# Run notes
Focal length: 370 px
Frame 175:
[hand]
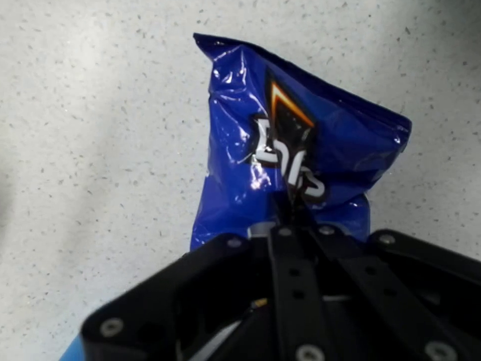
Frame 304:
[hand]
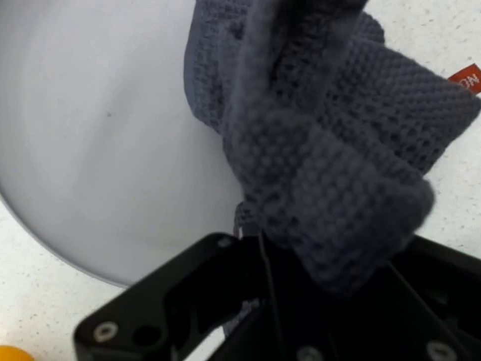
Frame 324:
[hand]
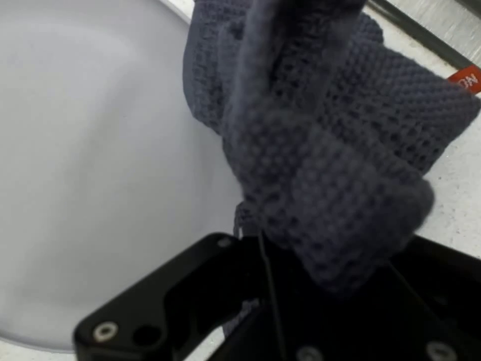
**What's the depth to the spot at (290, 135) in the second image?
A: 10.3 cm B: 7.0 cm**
A

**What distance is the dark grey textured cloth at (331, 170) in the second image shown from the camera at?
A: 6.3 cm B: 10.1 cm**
B

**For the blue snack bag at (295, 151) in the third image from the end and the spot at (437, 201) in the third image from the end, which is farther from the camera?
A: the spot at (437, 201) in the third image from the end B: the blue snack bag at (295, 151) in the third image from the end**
A

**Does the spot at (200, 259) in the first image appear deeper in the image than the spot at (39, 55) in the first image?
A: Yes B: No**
B

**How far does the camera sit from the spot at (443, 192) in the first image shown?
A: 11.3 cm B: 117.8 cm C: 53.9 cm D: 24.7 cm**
D

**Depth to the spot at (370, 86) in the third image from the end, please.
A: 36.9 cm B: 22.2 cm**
B

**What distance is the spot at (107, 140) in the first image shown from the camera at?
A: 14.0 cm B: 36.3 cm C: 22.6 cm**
C

